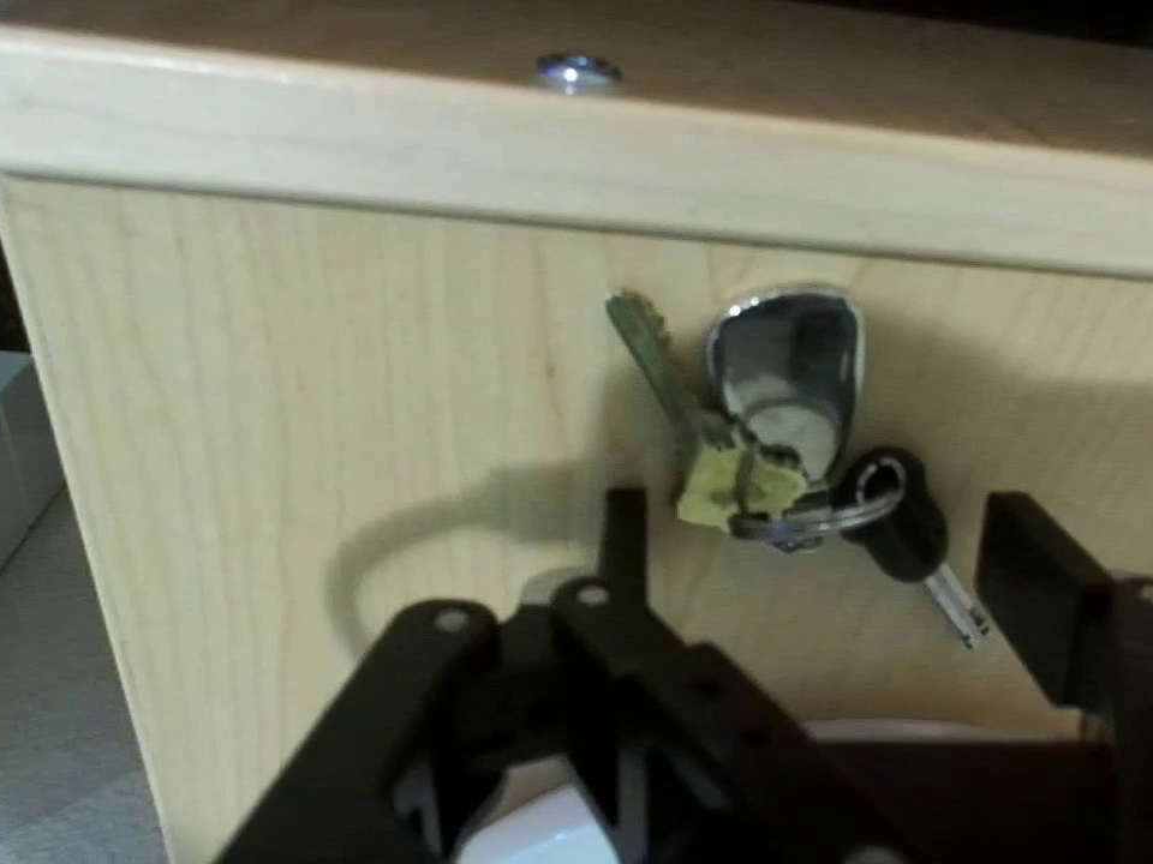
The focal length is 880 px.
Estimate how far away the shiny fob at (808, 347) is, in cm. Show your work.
True size ≈ 2.8 cm
Edges: (747, 430), (846, 298)
Apparent size = √((846 − 747)² + (430 − 298)²) = 165 px
Depth = focal length × true size ÷ apparent size = 880 × 2.8 ÷ 165 = 14.9 cm
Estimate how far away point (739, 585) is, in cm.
17.5
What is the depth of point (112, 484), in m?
0.151
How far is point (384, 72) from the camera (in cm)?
12.2
